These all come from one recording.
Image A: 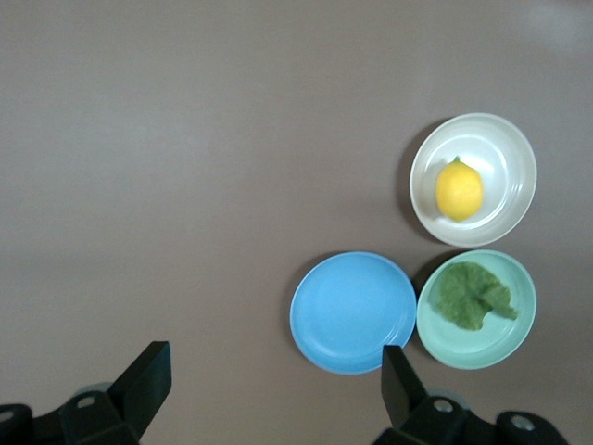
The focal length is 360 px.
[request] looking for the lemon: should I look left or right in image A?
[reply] right
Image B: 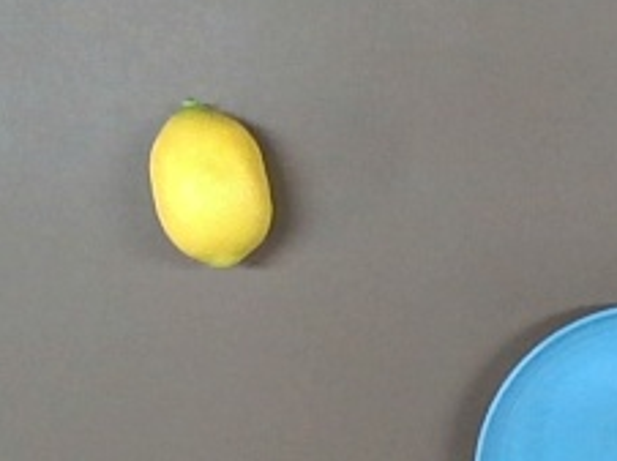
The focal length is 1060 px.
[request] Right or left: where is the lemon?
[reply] left
